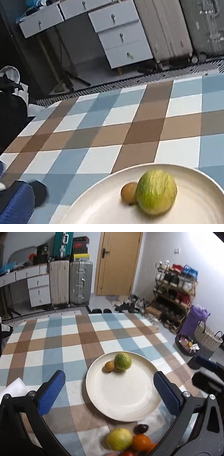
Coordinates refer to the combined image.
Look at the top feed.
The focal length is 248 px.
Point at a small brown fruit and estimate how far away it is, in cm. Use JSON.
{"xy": [129, 192], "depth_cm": 28.5}
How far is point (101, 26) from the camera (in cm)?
173.5
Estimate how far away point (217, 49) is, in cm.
163.4
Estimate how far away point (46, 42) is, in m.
2.135
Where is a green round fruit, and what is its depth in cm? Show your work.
Position in the image: (156, 192)
Opposite edges: (136, 187), (175, 199)
Span in the image = √((175 − 136)² + (199 − 187)²) = 41 px
True span ≈ 4.5 cm
Distance from the camera = focal length × true span / span in the image = 248 × 4.5 / 41 = 27.2 cm
